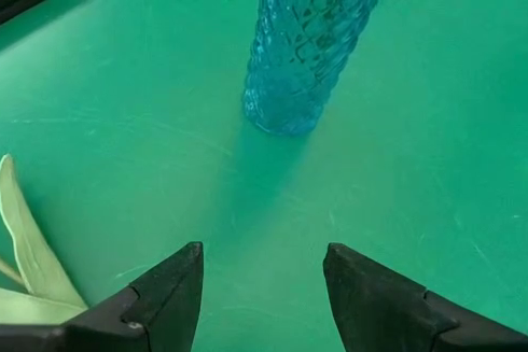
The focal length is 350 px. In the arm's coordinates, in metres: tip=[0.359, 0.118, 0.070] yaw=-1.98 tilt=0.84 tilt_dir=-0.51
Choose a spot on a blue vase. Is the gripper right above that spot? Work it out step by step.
Blue vase: pixel (308, 28)
Where the gripper would land: (229, 303)
Gap right in the image ~ 0.027 m
Gap up in the image ~ 0.106 m
Image right, in the arm's axes = (cos(yaw), sin(yaw)) = (cos(-1.98), sin(-1.98)) = (-0.398, -0.917)
Image up, in the arm's axes = (-sin(yaw), cos(yaw)) = (0.917, -0.398)
Move = gap right * image right + gap up * image up = 0.027 * (-0.398, -0.917) + 0.106 * (0.917, -0.398) = (0.086, -0.067) m
New position = tip + move = (0.359, 0.118) + (0.086, -0.067) = (0.445, 0.051) m
Length of the move = sqrt(0.086**2 + (-0.067)**2) = 0.109 m
Lined up (within 0.02 m)? 0.109 >= 0.02, so no
